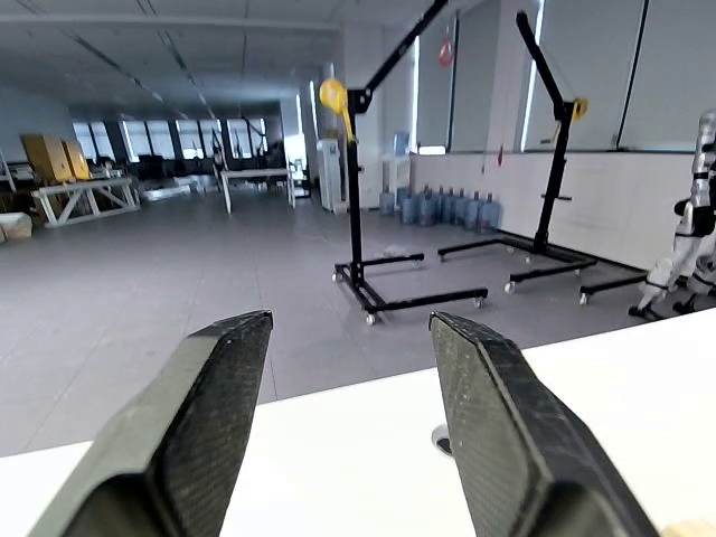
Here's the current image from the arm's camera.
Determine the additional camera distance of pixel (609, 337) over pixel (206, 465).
51.6 cm.
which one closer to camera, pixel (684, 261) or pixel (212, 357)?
Pixel (212, 357).
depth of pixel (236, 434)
7.3 cm.
